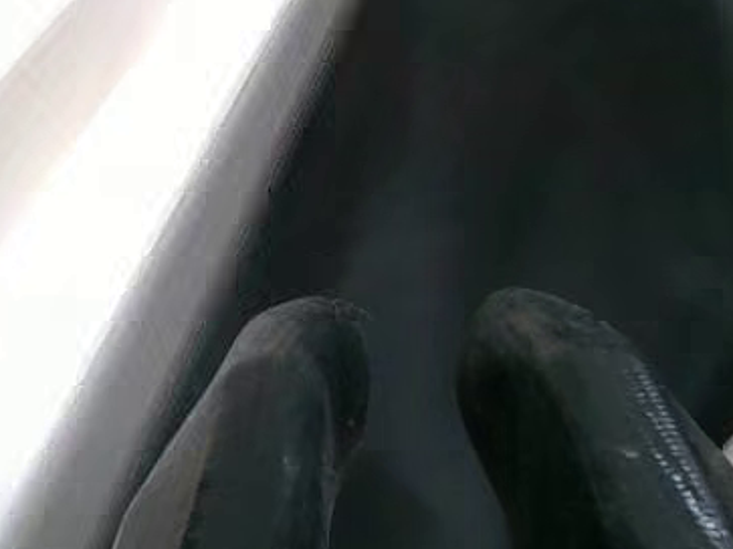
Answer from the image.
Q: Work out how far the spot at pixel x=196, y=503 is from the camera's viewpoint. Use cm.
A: 6 cm
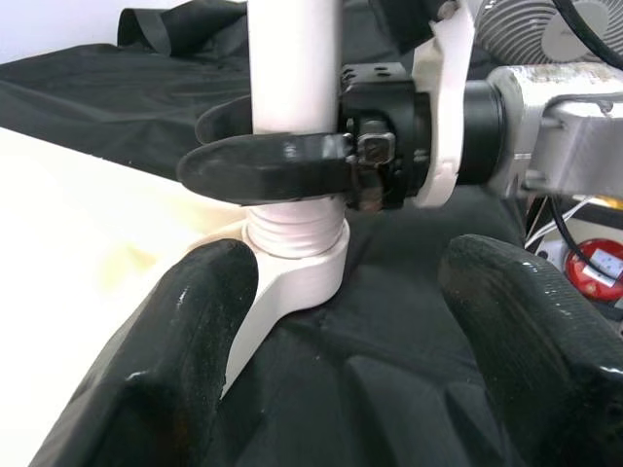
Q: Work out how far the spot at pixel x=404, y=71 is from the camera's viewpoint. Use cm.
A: 16 cm
